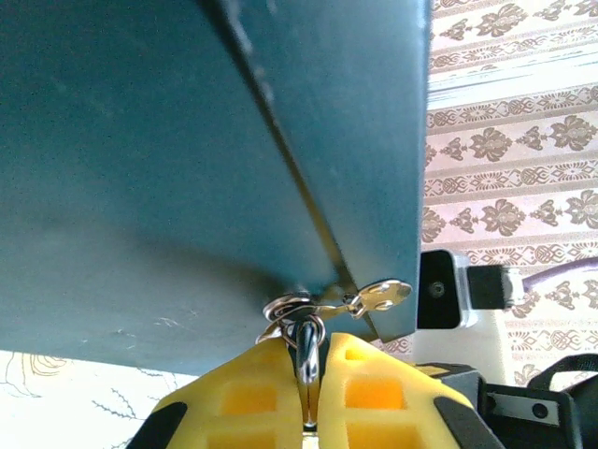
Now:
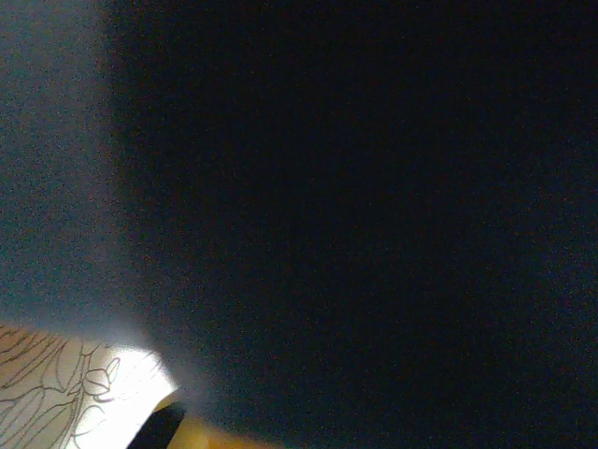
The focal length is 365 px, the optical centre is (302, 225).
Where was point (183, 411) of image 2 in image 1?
on the gripper
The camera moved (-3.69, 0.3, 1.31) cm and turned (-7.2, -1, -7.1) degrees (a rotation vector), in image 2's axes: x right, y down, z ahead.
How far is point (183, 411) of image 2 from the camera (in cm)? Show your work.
Match in image 1: it moves with the camera, so can't triangulate
Estimated depth ≈ 6.2 cm
